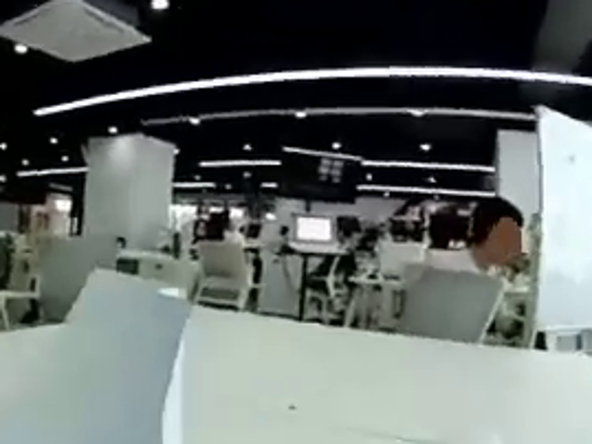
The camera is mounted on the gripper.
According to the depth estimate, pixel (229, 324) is 102 cm from the camera.
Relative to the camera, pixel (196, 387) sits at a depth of 53 cm.
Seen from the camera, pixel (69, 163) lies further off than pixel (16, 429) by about 448 cm.
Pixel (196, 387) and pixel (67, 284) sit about 221 cm from each other.
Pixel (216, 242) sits 388 cm from the camera.
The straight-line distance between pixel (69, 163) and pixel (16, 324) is 304 cm.
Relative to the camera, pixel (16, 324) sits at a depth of 222 cm.
